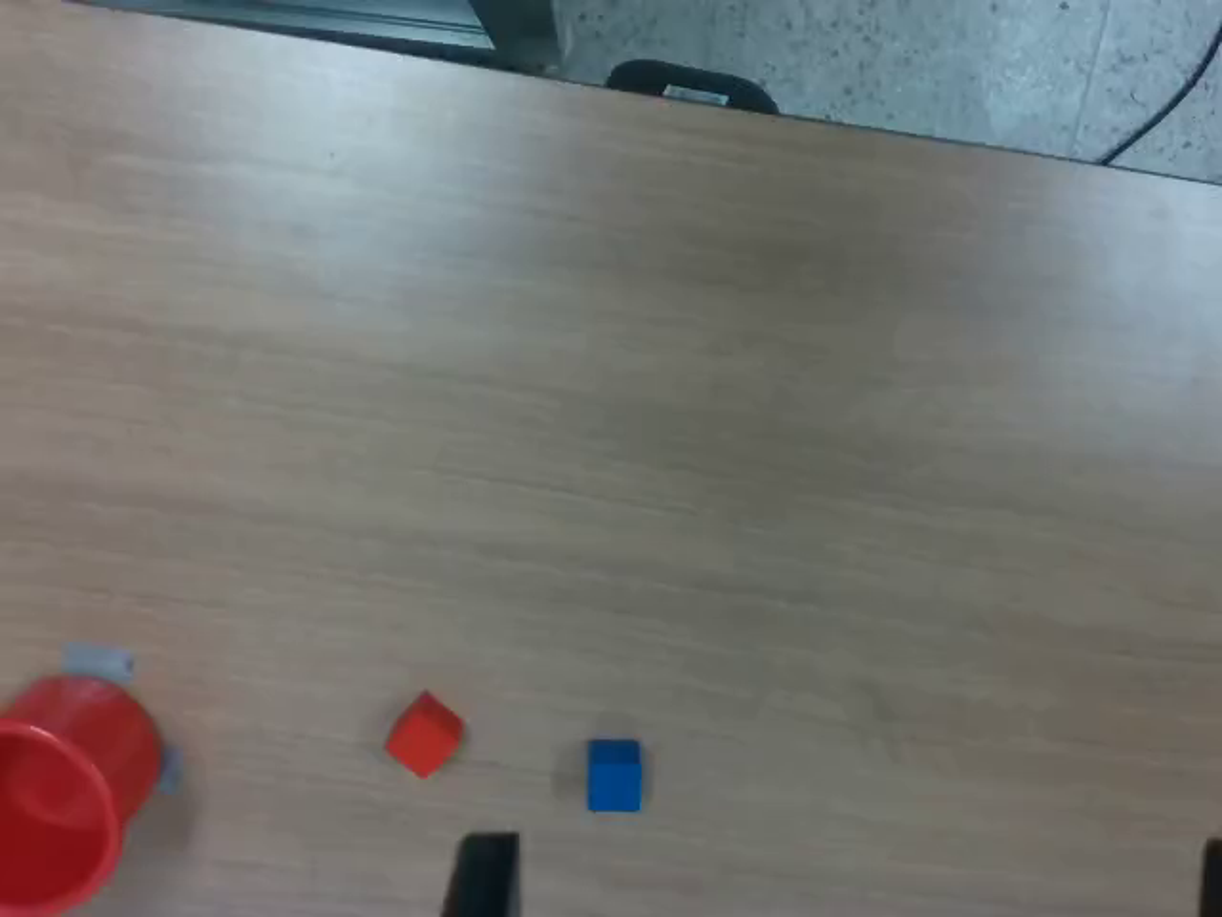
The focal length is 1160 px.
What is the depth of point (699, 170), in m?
0.522
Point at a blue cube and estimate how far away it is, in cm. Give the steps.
Location: (617, 774)
Endpoints: (615, 740), (615, 810)
Size in pixels = 810 - 740 = 70 px
Real size ≈ 3.3 cm
Distance from the camera = focal length * real size / size in pixels = 1160 * 3.3 / 70 = 54.7 cm
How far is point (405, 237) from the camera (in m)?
0.527
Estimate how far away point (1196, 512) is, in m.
0.559
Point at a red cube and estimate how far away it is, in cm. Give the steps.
Location: (426, 734)
Endpoints: (404, 763), (448, 708)
Size in pixels = sqrt((448 - 404)^2 + (763 - 708)^2) = 70 px
Real size ≈ 3.3 cm
Distance from the camera = focal length * real size / size in pixels = 1160 * 3.3 / 70 = 54.7 cm
